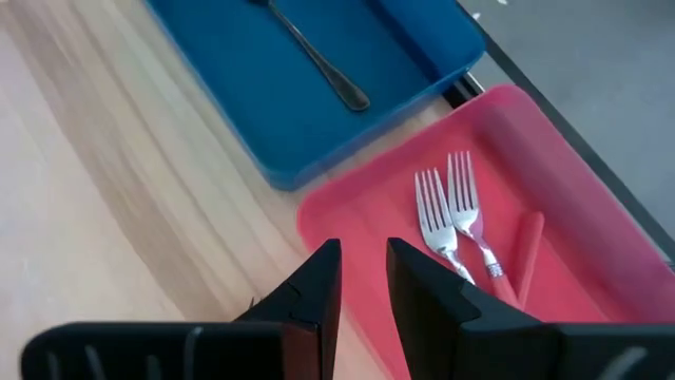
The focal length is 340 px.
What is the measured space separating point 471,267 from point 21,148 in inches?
13.30

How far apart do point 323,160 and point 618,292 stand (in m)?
0.236

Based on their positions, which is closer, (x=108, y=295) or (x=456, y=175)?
(x=108, y=295)

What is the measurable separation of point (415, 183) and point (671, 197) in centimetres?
168.0

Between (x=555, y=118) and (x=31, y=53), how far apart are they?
62.95 inches

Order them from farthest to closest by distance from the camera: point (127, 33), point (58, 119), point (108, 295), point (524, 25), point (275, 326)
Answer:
point (524, 25), point (127, 33), point (58, 119), point (108, 295), point (275, 326)

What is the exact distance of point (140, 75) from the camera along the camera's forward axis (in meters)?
0.269

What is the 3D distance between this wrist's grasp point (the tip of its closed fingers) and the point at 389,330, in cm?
15.6

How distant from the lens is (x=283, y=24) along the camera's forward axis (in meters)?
0.301

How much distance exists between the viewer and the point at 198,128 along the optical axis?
0.864 ft

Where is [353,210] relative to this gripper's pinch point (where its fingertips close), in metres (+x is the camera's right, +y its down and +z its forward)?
(0.003, -0.004, 0.152)

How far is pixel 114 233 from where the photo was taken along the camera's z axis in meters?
0.232

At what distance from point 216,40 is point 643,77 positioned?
1.959 metres

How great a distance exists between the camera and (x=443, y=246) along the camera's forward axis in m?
0.258

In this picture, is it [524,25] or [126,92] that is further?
[524,25]

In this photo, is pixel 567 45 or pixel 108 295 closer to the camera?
pixel 108 295

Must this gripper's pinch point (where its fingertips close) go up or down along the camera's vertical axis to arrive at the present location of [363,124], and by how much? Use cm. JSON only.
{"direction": "up", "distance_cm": 7.5}

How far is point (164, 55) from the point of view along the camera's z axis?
0.277 metres

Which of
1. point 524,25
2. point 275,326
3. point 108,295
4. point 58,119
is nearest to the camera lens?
point 275,326

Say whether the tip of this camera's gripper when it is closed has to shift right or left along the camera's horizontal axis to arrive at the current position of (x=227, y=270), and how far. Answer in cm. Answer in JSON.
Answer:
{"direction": "left", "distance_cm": 8.6}

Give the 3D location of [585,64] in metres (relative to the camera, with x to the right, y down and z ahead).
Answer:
(1.099, -0.558, 1.484)

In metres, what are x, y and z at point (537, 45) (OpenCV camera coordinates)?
(0.878, -0.636, 1.474)

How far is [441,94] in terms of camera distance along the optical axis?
300mm

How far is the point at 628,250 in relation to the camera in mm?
226

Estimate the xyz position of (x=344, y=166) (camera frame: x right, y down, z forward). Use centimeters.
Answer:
(0.7, -2.0, 27.2)

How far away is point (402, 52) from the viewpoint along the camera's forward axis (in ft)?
1.004

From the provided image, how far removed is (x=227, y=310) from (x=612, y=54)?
1.977 m
